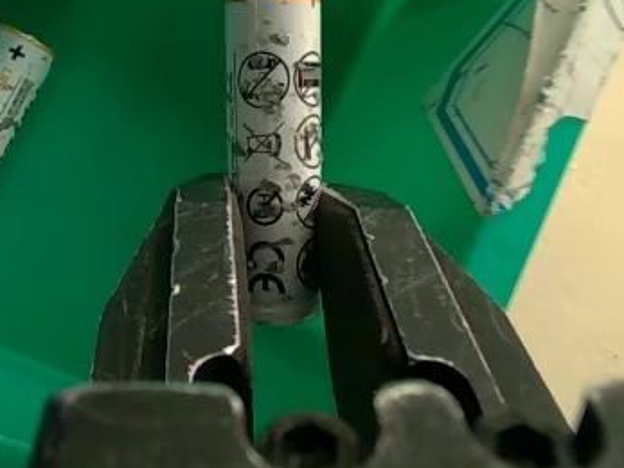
depth of the silvery-grey cylindrical battery at (276,152)
[cm] Digits only.
9.7
Looking at this photo, is point (67,467) or point (412,11) farther from where the picture was taken?
point (412,11)
What's the camera depth reading for point (258,260)? [cm] Digits only.
9.9
